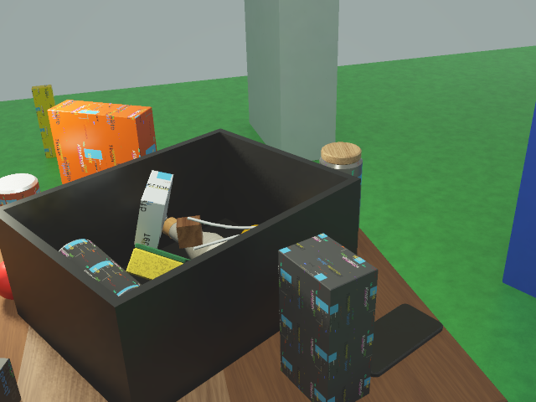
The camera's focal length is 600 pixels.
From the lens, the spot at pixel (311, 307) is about 64.6cm away.
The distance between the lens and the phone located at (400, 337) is 79.2cm.
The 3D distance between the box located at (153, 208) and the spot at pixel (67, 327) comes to 18.5cm.
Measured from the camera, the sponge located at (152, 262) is 73.4cm away.
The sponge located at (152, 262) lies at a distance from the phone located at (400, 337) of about 33.7cm.
